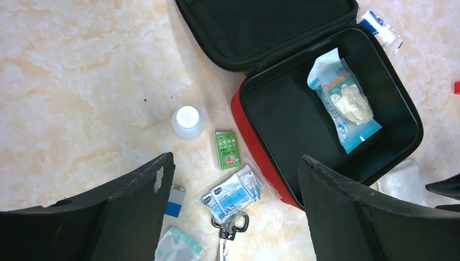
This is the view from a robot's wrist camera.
Prompt: As the wrist camera sees it, which direction, left or right, takes the gripper away from contact with the kit?
Response: left

Prompt: If you scanned the image starting at its left edge, which would you reach last, the white bottle at (187,117) or the kit?
Response: the kit

